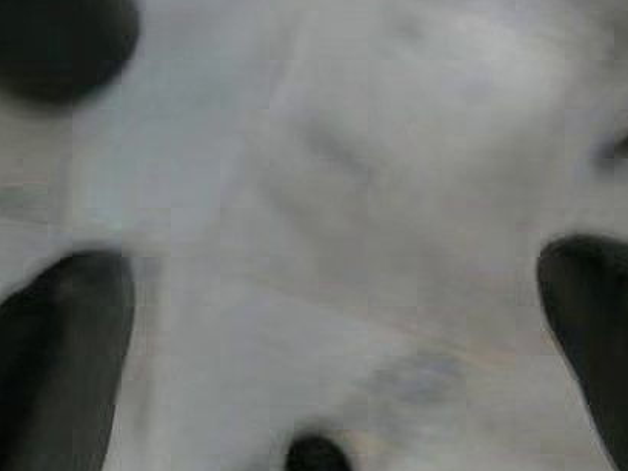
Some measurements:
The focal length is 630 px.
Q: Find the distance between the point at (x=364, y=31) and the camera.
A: 720mm
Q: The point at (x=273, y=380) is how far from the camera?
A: 637mm
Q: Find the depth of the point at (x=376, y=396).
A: 625mm
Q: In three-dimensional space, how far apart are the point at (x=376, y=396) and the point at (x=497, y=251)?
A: 190mm
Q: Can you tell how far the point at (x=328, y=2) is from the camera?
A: 736mm
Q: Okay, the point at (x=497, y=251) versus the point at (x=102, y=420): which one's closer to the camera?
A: the point at (x=102, y=420)
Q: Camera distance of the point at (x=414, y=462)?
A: 609mm
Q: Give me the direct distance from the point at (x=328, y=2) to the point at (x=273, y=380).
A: 439mm
